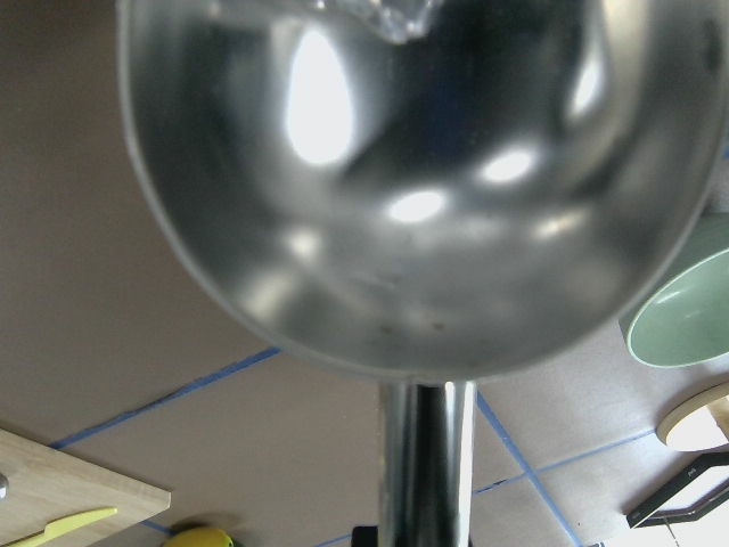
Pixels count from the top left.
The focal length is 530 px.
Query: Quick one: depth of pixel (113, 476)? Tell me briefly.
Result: Seen from the camera, pixel (113, 476) lies at a depth of 19.4 inches.
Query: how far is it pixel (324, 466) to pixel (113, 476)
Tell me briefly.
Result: The estimated distance from pixel (113, 476) to pixel (324, 466) is 8.0 inches.
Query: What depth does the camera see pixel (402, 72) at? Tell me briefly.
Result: The estimated depth of pixel (402, 72) from the camera is 4.3 inches.
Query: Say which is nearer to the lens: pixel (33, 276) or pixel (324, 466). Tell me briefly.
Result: Looking at pixel (33, 276) and pixel (324, 466), the camera sits closer to pixel (33, 276).
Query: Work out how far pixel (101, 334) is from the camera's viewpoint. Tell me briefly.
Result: The camera is separated from pixel (101, 334) by 14.5 inches.
